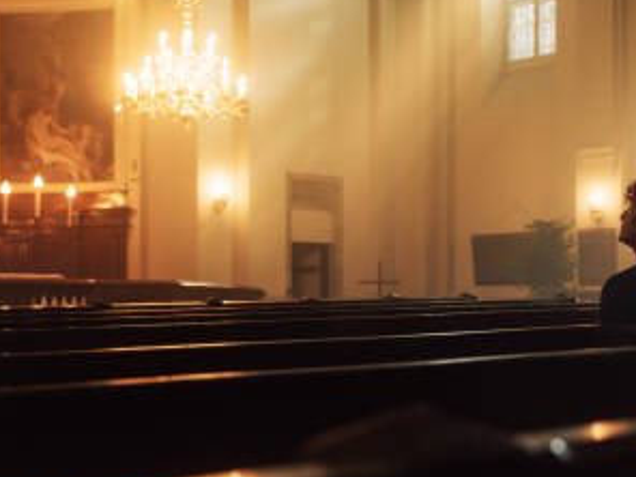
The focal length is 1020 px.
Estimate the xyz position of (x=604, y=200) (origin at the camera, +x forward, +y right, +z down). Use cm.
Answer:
(1478, 423, -55)

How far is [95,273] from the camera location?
14967 mm

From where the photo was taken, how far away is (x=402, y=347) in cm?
256

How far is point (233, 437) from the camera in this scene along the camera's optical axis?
5.07 ft

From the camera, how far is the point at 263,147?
15918 millimetres

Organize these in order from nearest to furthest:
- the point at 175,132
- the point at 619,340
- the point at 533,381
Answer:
the point at 533,381, the point at 619,340, the point at 175,132

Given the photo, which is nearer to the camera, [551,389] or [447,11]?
[551,389]

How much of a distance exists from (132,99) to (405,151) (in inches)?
245

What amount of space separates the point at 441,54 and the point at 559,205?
3685 mm

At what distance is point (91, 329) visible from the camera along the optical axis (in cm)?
314

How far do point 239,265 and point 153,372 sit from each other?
1324cm

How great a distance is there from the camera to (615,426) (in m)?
0.99

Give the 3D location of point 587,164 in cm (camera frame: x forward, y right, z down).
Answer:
(1509, 406, -112)

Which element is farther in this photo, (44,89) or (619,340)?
(44,89)

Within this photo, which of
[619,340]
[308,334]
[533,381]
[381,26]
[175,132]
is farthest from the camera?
[381,26]

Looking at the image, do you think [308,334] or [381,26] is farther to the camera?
[381,26]

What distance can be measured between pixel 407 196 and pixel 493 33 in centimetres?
332

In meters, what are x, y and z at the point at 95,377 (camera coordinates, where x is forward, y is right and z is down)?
(2.14, -0.46, 0.29)

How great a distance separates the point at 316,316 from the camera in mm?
4590

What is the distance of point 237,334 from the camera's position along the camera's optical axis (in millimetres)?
3533

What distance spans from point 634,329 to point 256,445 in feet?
4.92

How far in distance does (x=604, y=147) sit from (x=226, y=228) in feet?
18.9

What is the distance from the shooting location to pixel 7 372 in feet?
6.69
